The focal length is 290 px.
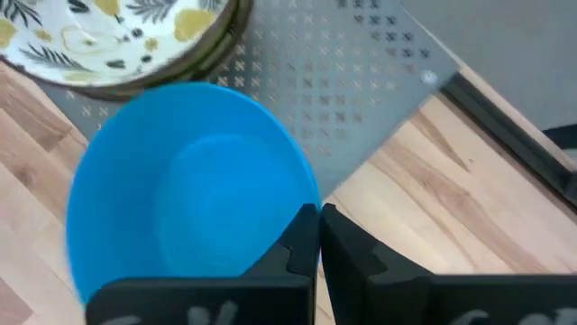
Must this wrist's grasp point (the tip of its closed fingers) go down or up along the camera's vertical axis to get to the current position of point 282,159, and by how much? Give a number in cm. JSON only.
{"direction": "up", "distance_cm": 2.1}

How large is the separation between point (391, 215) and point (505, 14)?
1291 mm

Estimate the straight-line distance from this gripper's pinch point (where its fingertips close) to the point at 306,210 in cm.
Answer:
1.2

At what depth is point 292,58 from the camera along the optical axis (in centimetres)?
20.0

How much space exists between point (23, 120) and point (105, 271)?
0.999ft

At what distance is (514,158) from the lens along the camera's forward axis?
33.4 centimetres

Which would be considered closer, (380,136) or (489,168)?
(380,136)

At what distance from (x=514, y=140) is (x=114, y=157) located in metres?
0.39

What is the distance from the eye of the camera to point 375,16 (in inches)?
7.89

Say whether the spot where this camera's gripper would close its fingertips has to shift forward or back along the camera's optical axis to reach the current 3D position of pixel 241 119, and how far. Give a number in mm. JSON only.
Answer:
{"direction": "forward", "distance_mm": 31}

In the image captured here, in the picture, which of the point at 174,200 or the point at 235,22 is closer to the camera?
the point at 235,22

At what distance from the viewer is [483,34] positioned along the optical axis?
1.15 m

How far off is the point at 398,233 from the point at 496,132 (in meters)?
0.16

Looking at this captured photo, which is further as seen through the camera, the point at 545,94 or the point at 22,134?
the point at 545,94

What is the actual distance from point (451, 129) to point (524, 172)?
9.8 centimetres

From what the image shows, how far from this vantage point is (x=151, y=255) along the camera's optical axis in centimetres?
15.4

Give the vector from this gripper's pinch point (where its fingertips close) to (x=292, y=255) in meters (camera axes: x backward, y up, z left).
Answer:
(0.042, -0.002, 0.010)

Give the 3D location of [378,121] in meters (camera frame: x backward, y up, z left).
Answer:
(-0.197, 0.029, -0.059)

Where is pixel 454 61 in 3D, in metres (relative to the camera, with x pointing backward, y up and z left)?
(-0.199, 0.070, -0.113)

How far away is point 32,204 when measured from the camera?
322 millimetres

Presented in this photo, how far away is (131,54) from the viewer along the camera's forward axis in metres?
0.15

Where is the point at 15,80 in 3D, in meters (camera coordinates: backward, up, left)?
(-0.330, 0.095, 0.312)

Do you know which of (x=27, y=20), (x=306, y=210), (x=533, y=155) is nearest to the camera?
(x=306, y=210)

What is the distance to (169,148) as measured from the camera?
155 mm

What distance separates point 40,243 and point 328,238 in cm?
37.6

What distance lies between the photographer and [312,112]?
197 mm

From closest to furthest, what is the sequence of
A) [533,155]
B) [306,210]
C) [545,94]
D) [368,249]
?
[368,249]
[306,210]
[533,155]
[545,94]
